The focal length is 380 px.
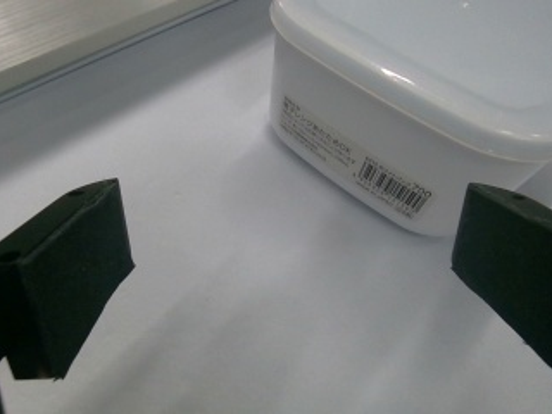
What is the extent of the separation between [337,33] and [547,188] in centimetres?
13.5

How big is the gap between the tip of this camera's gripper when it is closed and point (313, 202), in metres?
0.051

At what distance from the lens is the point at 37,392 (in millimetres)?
110

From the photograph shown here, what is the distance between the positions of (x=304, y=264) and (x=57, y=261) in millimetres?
92

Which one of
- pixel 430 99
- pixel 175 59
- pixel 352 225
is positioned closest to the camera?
pixel 430 99

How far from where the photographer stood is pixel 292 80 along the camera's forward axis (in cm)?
14.4

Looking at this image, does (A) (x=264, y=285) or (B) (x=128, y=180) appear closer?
(A) (x=264, y=285)

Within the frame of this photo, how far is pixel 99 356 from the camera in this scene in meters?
0.117

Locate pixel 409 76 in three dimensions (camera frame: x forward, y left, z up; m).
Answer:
(0.112, -0.040, 0.039)

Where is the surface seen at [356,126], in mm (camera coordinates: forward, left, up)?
(137, -29, 29)

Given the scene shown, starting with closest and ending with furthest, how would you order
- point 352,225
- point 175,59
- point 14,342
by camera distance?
point 14,342
point 352,225
point 175,59

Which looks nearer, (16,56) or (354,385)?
(354,385)

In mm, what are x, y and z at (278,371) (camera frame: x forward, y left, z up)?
(121, -1, -53)

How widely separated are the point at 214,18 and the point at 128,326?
195 mm

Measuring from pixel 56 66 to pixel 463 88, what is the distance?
18.1 cm

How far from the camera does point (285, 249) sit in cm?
14.7

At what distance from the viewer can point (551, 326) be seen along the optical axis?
6.9cm

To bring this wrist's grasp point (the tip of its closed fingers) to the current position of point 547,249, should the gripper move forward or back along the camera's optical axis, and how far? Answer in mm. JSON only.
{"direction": "back", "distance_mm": 41}

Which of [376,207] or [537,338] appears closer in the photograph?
[537,338]

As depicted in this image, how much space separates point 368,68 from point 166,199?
92 mm

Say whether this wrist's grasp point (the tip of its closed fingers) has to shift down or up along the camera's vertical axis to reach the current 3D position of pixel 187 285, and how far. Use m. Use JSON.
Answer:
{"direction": "down", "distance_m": 0.026}

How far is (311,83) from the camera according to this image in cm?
13.8

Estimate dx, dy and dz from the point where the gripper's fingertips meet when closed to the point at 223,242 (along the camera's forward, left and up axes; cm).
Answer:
(3.4, 2.7, -1.2)

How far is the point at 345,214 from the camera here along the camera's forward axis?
0.160 m

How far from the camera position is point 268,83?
20.5 cm

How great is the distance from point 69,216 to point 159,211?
0.075m

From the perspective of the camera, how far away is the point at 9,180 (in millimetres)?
151
